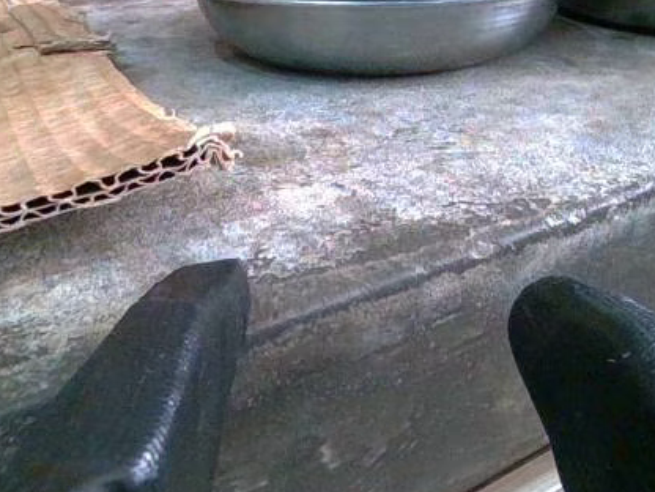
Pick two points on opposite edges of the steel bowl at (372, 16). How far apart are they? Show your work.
True size: about 12.6 cm
Edge pixels: (207, 21), (555, 12)
Apparent size = sqrt((555 - 207)^2 + (21 - 12)^2) = 348 px
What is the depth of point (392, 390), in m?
0.129
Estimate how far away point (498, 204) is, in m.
0.139
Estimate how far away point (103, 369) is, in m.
0.076
